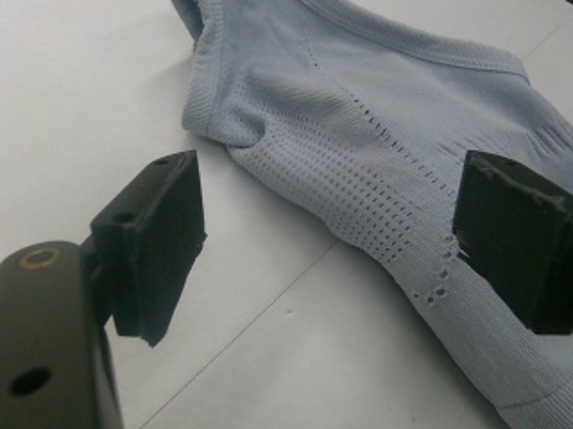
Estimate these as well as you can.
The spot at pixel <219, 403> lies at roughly 15.3 cm from the camera.
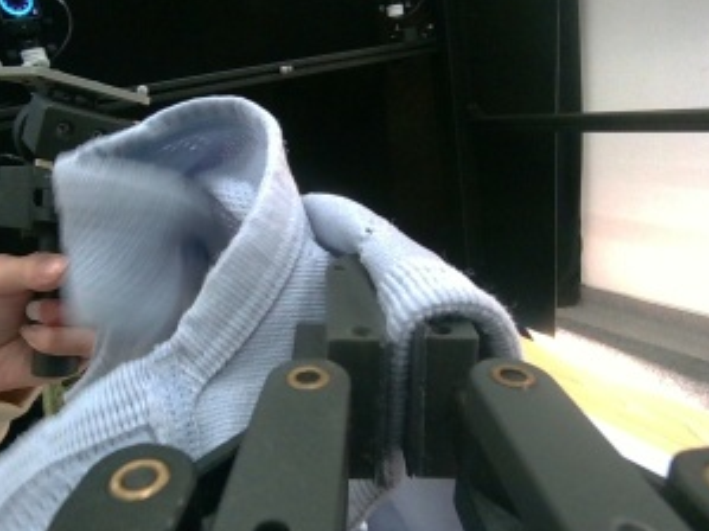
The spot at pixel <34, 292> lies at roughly 25.6 cm from the camera.
